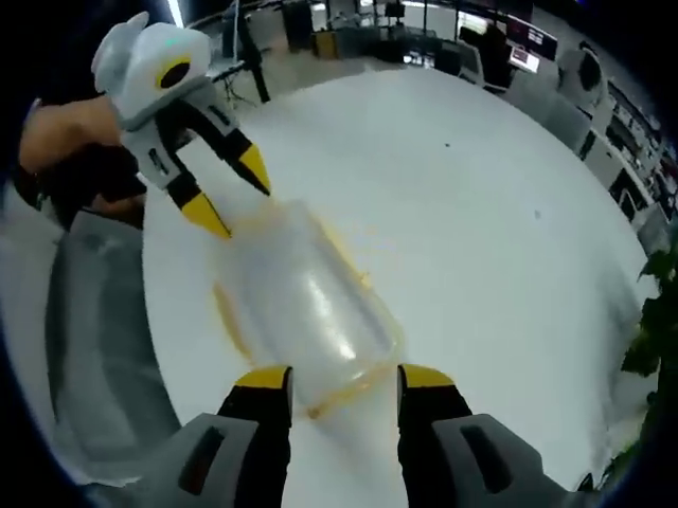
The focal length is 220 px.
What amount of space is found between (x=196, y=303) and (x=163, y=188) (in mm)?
169

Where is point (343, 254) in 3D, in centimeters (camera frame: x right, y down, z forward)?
(0.2, -0.6, 25.7)

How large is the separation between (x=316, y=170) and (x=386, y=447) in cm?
37.3

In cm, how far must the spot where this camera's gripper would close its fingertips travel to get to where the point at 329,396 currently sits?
9.8

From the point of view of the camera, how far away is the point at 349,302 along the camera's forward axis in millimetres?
230

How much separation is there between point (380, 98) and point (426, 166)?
307 millimetres

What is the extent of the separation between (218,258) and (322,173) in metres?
0.198

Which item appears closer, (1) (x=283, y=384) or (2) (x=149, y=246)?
(1) (x=283, y=384)

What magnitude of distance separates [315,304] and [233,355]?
0.359ft

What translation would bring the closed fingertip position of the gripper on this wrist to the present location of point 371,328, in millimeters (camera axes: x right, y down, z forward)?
(17, 13, 88)

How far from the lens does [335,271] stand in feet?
0.811

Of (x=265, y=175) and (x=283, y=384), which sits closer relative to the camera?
(x=283, y=384)

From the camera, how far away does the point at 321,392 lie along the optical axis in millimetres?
189

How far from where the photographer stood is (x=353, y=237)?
0.266 m

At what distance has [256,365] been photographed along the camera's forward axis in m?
0.203

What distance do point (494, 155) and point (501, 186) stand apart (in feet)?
0.349

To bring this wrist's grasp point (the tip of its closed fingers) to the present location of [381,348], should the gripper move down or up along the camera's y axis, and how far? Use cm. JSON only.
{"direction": "down", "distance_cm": 3.1}

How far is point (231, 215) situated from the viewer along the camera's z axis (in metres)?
0.301

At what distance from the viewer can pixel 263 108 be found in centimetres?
49.6

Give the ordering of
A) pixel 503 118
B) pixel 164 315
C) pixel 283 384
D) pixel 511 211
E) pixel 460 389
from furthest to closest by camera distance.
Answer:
pixel 503 118, pixel 511 211, pixel 164 315, pixel 460 389, pixel 283 384

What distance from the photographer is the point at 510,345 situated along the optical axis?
18.8cm

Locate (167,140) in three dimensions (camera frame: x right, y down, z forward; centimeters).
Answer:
(-14.0, -9.6, 12.0)

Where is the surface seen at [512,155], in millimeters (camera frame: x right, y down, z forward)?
(375, -232, 349)

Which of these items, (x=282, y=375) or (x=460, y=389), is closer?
(x=282, y=375)

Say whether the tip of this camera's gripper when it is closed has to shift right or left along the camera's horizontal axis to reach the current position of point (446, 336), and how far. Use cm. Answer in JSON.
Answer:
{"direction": "right", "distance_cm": 9.6}

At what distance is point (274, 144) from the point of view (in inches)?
15.05

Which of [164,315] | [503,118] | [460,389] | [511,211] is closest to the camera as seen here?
[460,389]
